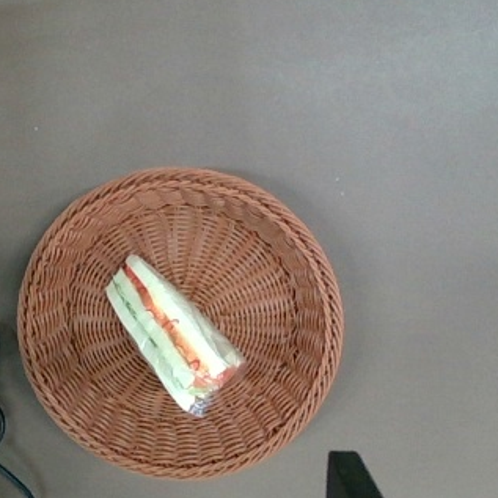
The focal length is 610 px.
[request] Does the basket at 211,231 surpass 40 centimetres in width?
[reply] no
